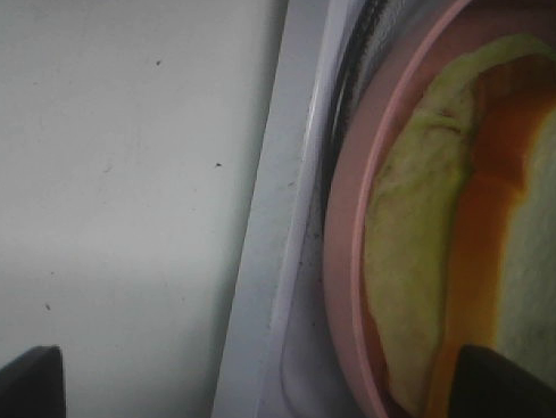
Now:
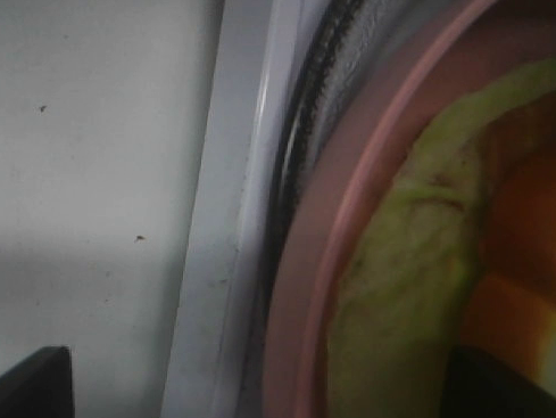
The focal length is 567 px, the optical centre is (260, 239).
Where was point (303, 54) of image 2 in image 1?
[352, 25]
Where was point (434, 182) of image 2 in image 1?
[441, 114]
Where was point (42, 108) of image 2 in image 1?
[158, 63]
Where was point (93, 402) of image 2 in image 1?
[181, 287]
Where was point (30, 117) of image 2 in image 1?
[150, 70]
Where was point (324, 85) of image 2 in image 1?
[366, 47]
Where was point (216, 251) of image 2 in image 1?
[285, 164]
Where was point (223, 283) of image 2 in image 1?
[291, 185]
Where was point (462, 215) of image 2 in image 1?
[459, 137]
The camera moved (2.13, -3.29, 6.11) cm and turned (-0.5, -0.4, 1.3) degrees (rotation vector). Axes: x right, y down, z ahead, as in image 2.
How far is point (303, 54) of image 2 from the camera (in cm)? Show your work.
Match in image 1: (352, 25)
Lens distortion: small
With the camera's turn undone = (352, 25) rotated by (0.5, 0.4, -1.3) degrees = (351, 17)
Parallax in x = 351 - 303 = 48 px
Pixels from centre = 351 - 260 = 91 px
Depth = (focal length * move right - pixels from centre * move ahead) / parallax = (567 * 2.13 - 91 * 6.11) / 48 = (1207.71 - 556.01) / 48 = 651.7 / 48 = 13.6 cm
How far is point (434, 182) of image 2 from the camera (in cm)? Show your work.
Match in image 1: (441, 114)
Lens distortion: small
With the camera's turn undone = (441, 114) rotated by (0.5, 0.4, -1.3) degrees = (443, 104)
Parallax in y = 104 - 182 = -78 px
Pixels from centre = 104 - 239 = -135 px
Depth = (focal length * move down - pixels from centre * move ahead) / parallax = (567 * (-3.29) - (-135) * 6.11) / (-78) = (-1865.43 - (-824.85)) / (-78) = -1040.58 / (-78) = 13.3 cm
